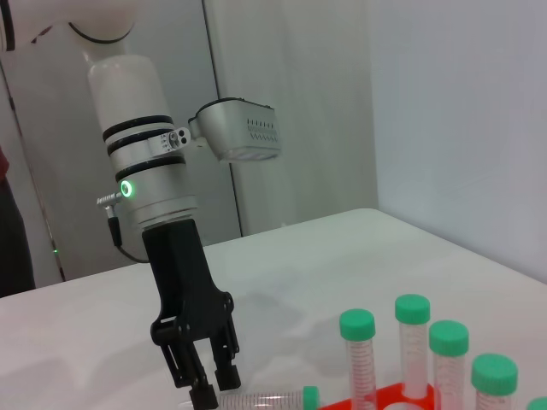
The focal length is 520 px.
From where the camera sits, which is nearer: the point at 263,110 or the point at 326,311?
the point at 263,110

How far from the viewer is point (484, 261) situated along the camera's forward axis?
0.648m

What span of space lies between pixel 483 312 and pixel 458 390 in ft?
0.859

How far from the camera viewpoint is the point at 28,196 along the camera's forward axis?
2041 millimetres

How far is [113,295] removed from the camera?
65.8cm

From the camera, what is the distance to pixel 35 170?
202.3 cm

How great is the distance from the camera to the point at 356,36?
3.651 ft

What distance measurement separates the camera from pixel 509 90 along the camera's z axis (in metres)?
0.569

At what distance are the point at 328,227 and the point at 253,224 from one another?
53.97 inches

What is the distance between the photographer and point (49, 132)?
2008mm

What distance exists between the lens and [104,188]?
2136 mm

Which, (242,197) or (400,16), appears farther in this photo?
(242,197)

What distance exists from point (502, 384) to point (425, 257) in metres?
0.439

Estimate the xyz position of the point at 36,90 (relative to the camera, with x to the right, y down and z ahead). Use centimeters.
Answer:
(-90.9, -43.3, 195.4)

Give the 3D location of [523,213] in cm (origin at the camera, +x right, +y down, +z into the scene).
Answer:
(27.6, 0.7, 59.1)

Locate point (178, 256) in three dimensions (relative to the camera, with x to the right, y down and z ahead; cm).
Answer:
(-7.4, 3.7, 37.9)

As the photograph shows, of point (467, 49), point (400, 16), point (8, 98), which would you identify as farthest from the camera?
point (8, 98)

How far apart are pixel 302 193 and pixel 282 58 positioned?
0.402 metres

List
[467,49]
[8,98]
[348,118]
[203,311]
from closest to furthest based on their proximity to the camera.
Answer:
[203,311] → [467,49] → [348,118] → [8,98]

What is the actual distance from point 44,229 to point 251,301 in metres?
1.745

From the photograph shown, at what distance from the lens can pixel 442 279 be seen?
24.19 inches

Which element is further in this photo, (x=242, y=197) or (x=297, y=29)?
(x=242, y=197)

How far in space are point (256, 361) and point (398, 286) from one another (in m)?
0.205
